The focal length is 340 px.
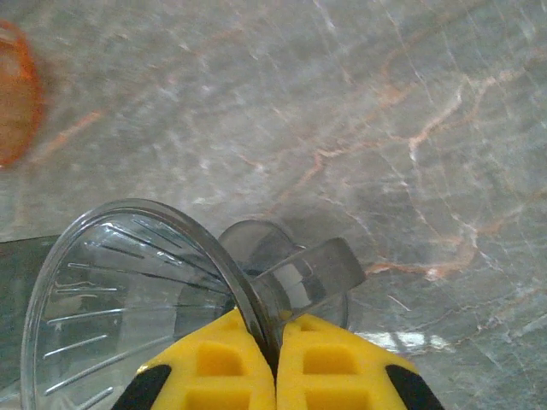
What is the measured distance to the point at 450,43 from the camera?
0.527ft

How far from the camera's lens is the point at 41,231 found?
9.48 inches

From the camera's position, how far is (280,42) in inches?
7.34

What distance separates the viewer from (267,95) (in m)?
0.189

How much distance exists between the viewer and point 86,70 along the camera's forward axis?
8.97 inches

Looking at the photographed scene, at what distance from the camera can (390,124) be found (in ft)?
0.555

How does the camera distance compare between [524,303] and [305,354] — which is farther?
[524,303]

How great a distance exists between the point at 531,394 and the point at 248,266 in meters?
0.147

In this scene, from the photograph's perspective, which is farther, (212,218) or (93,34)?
(93,34)

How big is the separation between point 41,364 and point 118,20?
206mm

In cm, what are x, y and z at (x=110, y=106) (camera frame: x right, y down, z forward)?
(-11.1, -6.4, 22.2)

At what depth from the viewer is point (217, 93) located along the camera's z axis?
7.80 inches

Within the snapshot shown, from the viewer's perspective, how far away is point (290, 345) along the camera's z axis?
0.070 meters

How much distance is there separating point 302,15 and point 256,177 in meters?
0.092

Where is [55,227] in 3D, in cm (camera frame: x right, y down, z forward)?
(-15.8, 1.8, 23.6)

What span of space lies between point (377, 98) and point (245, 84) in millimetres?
74

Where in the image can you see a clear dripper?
(128,289)
